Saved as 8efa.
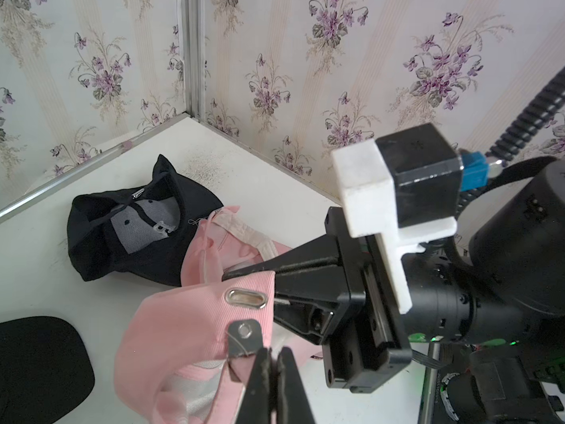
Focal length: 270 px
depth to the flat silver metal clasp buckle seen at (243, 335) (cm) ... 15.0
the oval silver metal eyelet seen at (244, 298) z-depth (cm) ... 16.2
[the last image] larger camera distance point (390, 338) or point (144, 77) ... point (144, 77)
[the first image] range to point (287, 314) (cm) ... 19.0
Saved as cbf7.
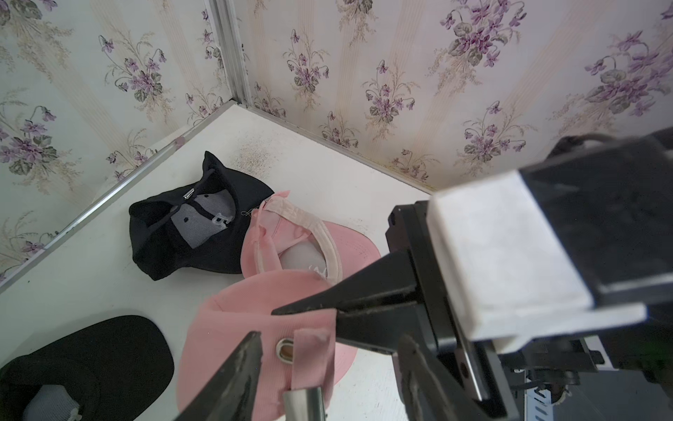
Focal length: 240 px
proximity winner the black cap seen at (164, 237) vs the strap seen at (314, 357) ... strap
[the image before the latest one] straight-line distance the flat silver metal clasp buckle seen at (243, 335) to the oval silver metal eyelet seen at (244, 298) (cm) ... 1.9
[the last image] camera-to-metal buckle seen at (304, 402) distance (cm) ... 10.5
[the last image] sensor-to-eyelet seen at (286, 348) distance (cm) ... 11.4
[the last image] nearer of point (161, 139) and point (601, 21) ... point (601, 21)
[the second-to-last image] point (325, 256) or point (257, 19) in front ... point (325, 256)
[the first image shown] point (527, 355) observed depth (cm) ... 19.0
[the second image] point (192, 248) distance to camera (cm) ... 42.7
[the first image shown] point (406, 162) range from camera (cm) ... 10.6
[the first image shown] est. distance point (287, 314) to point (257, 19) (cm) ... 58.8
